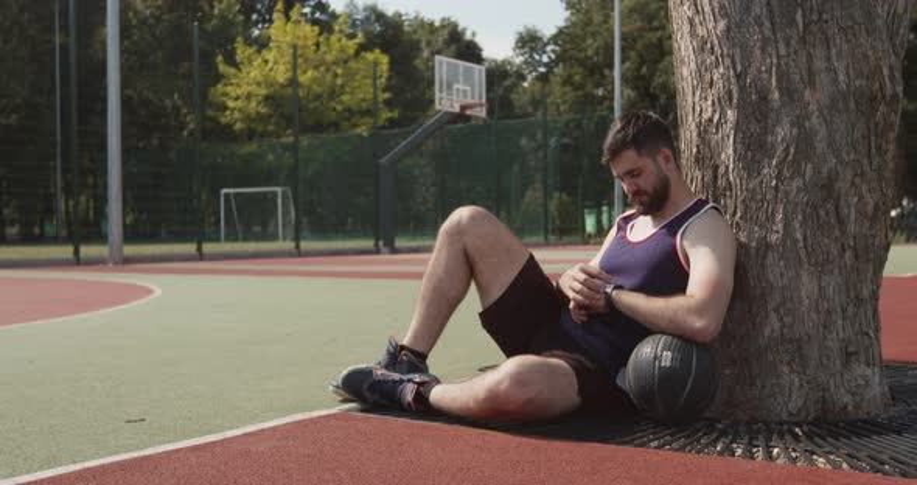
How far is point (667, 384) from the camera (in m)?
3.469
